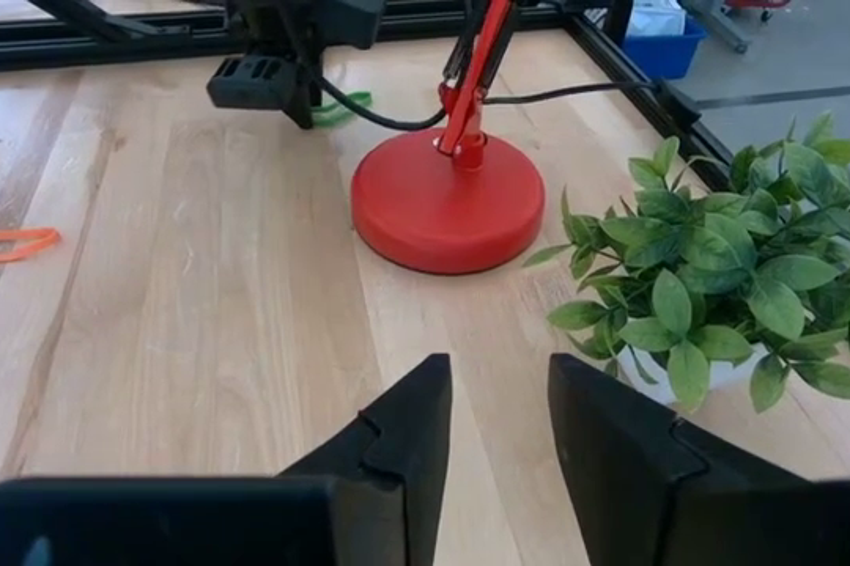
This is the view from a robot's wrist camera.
By my estimate, the plant is 7.5 in from the camera.
The horizontal offset in the image from the tool tip to the plant is 3.7 in to the right.
